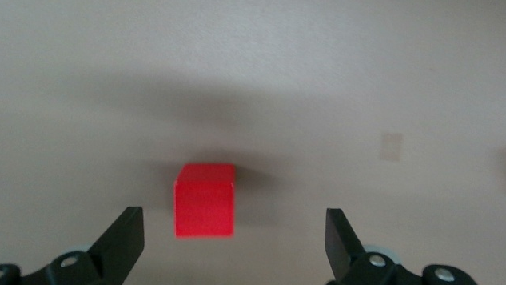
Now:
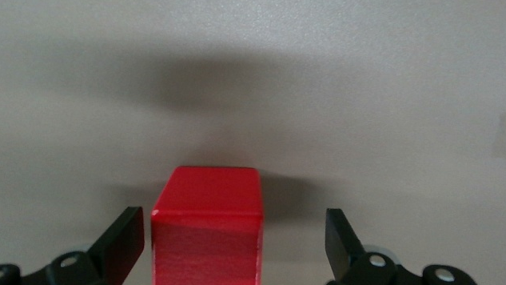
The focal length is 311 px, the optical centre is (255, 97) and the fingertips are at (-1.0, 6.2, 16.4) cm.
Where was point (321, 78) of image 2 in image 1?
[284, 105]
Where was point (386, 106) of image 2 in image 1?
[321, 125]
